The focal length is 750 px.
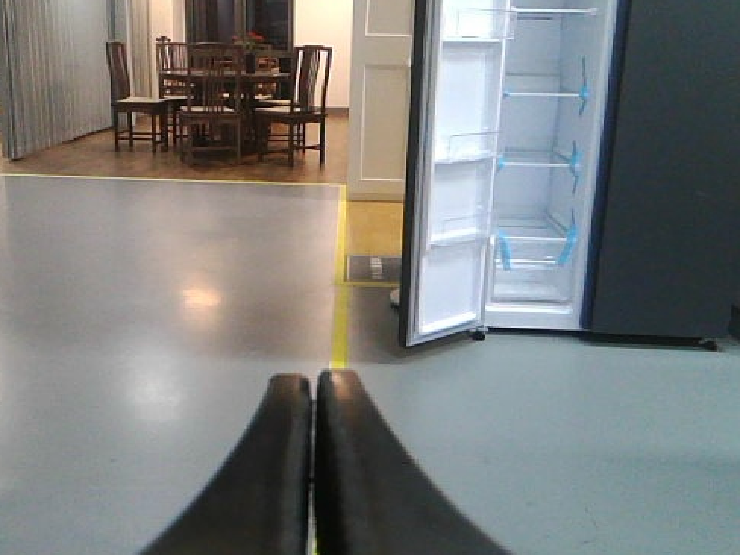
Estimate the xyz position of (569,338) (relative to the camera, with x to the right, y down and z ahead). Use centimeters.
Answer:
(69.9, 21.4, 273.7)

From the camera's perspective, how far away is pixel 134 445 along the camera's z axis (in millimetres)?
1895

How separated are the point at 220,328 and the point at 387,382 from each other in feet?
2.36

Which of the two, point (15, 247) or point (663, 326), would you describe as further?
point (15, 247)

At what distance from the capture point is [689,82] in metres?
2.50

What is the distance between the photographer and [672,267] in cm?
268.5

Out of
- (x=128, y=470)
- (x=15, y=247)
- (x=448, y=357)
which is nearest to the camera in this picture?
(x=128, y=470)

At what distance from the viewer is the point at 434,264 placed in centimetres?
249.1

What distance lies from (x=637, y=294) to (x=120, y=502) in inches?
73.51

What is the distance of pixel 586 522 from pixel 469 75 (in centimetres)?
136.0

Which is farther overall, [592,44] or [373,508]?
[592,44]

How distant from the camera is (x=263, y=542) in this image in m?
0.07

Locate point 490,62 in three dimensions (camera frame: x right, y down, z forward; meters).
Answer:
(0.386, -0.691, 2.421)

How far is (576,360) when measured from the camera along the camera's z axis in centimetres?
255.3

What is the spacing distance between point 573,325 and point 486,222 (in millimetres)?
554

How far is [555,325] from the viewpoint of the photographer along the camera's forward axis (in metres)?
2.81

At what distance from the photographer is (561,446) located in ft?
6.58

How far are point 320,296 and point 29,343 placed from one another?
3.713 feet

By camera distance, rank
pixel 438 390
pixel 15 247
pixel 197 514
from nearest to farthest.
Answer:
pixel 197 514 < pixel 438 390 < pixel 15 247

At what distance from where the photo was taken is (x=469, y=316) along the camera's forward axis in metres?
2.68

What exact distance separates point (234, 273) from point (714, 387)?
1946 mm

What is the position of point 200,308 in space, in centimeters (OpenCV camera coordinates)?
(-65.9, 12.1, 289.3)
